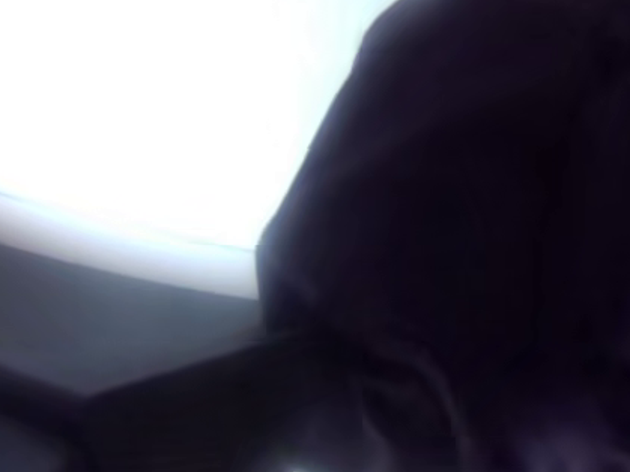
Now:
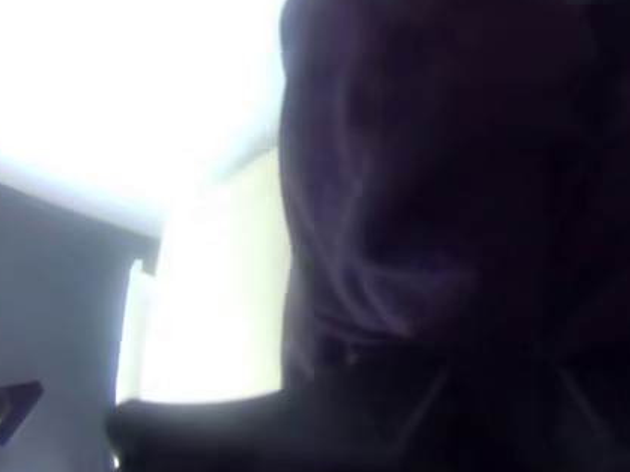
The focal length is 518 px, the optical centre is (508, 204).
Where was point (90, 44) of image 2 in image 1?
[195, 115]
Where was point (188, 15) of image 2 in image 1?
[283, 68]
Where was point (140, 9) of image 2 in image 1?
[236, 72]
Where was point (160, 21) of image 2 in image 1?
[258, 80]
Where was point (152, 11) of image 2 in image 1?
[248, 71]
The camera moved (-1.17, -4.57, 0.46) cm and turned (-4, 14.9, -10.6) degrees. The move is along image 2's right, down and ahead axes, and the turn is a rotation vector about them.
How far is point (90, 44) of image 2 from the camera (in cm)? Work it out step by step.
Match in image 1: (195, 115)
Lens distortion: too large to triangulate
Depth ≈ 43.1 cm
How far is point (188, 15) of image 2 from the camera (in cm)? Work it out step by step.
Match in image 1: (283, 68)
Lens distortion: too large to triangulate
Depth ≈ 40.6 cm
